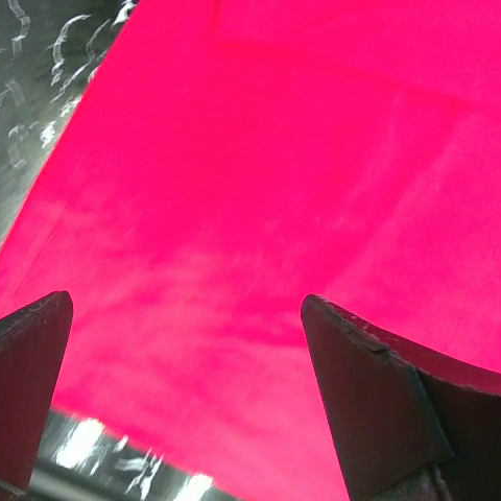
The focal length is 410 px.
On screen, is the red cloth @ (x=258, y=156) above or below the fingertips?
above
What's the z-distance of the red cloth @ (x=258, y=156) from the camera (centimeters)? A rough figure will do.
25 centimetres
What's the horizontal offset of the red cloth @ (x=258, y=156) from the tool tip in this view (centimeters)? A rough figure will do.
right 4 centimetres
